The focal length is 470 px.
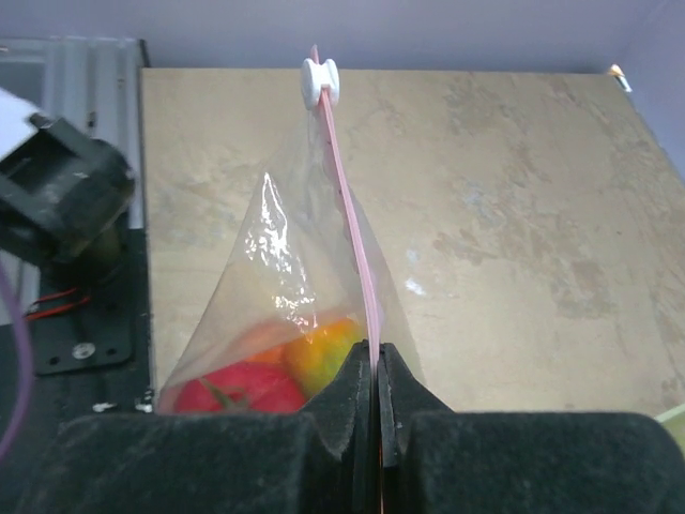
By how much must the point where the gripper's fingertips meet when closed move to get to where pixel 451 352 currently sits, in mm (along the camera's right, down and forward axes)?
(96, 65, 298)

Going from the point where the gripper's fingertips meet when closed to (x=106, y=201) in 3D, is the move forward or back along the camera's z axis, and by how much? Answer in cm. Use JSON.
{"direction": "forward", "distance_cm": 18.1}

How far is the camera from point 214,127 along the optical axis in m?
0.53

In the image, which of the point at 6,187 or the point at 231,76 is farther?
the point at 231,76

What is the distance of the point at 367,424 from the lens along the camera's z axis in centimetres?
7.3

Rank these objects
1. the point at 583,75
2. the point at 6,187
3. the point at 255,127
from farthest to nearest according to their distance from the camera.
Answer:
1. the point at 583,75
2. the point at 255,127
3. the point at 6,187

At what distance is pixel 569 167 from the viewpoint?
60.0cm

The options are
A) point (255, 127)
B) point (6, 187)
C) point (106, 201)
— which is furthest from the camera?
point (255, 127)

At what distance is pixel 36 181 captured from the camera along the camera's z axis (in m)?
0.30

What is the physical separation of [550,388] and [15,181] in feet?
1.52

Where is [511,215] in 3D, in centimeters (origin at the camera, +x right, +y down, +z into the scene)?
(20.2, -4.9, 54.2)

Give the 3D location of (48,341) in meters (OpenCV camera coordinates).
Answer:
(-0.234, 0.067, 0.388)

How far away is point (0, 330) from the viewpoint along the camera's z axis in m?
0.39

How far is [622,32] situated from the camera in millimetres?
695

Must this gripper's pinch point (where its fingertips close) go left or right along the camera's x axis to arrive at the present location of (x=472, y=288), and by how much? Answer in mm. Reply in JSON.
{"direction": "right", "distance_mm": 128}

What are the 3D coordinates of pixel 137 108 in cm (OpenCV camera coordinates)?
(-22.3, -16.2, 52.8)

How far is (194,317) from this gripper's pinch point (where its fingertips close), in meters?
0.31

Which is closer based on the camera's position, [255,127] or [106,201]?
[106,201]

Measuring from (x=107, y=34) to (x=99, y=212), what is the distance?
343 millimetres

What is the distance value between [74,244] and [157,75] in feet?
1.05

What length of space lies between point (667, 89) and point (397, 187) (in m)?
0.48

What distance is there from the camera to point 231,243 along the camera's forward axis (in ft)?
1.53

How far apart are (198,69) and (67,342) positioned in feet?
1.15

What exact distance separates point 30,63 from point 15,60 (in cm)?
1.4

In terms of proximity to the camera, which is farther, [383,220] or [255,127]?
[255,127]

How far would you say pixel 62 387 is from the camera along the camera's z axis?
1.237 ft

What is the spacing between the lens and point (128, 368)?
1.290 feet
